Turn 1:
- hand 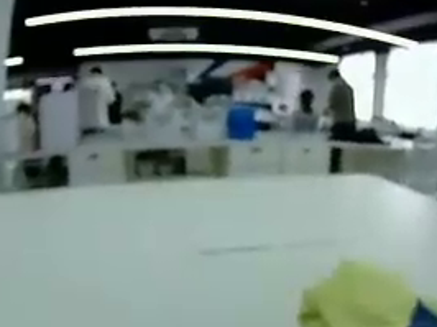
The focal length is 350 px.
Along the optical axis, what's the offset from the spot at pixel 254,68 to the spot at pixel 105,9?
around -164 cm
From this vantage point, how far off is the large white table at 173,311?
around 42 cm
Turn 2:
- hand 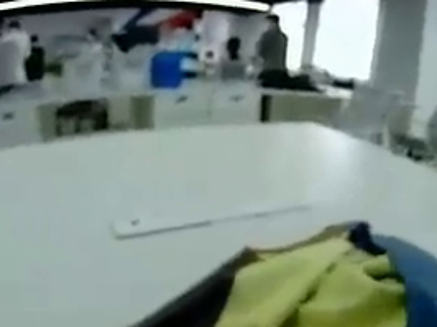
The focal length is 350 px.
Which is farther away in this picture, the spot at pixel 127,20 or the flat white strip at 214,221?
the spot at pixel 127,20
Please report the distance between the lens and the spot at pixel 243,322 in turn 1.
around 39 cm
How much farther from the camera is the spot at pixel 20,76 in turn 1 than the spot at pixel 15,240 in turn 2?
521 cm
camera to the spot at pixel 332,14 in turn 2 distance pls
around 551 cm
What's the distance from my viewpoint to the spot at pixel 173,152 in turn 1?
around 525 cm
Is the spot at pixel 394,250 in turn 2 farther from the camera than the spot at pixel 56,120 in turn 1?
nope
